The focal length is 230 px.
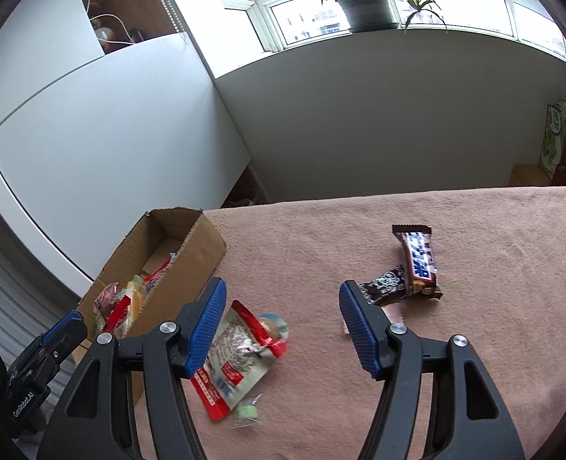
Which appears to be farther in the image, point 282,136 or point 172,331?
point 282,136

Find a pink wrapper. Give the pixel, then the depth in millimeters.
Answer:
(393, 311), 160 millimeters

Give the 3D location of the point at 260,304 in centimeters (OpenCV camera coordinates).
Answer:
(-2.1, 7.2, 21.4)

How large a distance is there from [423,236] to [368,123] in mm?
501

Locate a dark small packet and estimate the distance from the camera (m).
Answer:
(385,285), 0.172 m

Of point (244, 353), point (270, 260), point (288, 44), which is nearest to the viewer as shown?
point (244, 353)

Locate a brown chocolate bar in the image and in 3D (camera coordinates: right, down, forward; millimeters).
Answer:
(420, 263), at (111, 27, 159)

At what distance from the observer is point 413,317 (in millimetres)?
151

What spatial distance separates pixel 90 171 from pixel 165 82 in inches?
11.58

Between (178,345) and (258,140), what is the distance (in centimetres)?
71.3

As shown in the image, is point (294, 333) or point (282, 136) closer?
point (294, 333)

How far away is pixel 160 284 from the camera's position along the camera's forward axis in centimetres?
19.6

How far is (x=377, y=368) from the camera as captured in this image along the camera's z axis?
0.207 ft

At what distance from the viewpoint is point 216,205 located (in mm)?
607

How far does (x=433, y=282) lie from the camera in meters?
0.145

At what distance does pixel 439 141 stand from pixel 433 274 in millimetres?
582

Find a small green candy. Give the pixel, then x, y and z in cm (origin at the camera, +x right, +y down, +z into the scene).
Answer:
[247,413], at (-2.7, 14.0, 13.1)

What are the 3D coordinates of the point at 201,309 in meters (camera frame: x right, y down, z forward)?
(-0.034, 0.034, 0.088)

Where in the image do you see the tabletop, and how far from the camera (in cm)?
(354, 228), 23.6 cm

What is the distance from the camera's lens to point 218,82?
57.0 centimetres

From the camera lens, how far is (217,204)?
0.611 metres

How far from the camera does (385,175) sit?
66.6cm
